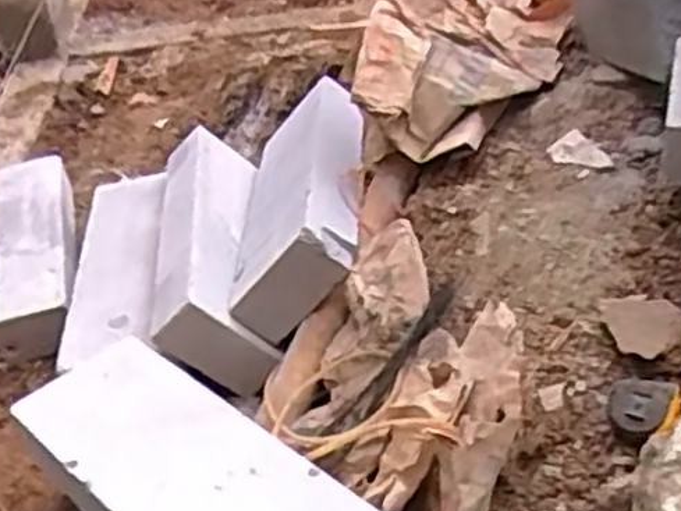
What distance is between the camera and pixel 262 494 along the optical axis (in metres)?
1.072

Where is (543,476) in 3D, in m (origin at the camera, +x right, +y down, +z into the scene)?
(0.260, 0.284, 1.179)

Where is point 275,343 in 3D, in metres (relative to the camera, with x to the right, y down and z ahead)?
(-0.108, 0.144, 1.514)

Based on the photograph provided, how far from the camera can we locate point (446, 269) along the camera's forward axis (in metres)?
1.467

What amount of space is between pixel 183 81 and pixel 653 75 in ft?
5.683

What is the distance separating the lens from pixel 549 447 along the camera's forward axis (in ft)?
3.936

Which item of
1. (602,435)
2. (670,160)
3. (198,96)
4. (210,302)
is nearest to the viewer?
(602,435)

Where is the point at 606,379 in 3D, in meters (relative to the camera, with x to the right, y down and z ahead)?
(0.355, 0.166, 1.237)

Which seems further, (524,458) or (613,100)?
(613,100)

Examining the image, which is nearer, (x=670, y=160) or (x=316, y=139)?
(x=670, y=160)

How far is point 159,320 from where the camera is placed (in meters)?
1.481

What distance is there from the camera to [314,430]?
1.360m

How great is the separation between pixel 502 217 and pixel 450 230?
0.083m

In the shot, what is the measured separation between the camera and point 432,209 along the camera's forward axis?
1528 mm

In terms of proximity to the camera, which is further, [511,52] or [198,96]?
[198,96]

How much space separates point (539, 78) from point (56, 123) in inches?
66.13

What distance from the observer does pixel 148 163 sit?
7.988ft

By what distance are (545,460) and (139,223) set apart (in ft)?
3.407

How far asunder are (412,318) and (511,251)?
0.208m

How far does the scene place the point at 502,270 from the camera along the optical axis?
141.0cm

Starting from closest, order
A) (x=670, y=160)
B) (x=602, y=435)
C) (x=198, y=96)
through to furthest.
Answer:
(x=602, y=435) → (x=670, y=160) → (x=198, y=96)

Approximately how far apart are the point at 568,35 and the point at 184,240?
0.805 m

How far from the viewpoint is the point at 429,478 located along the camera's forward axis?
45.41 inches
